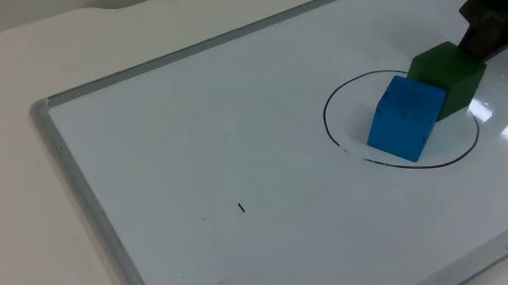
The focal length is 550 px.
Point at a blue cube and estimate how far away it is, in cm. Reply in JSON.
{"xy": [410, 107], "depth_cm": 48.1}
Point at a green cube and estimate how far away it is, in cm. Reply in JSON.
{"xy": [447, 69], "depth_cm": 50.8}
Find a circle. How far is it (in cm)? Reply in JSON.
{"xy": [350, 107], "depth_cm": 56.0}
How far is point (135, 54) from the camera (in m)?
0.637
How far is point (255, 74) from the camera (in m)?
0.602
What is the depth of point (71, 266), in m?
0.449
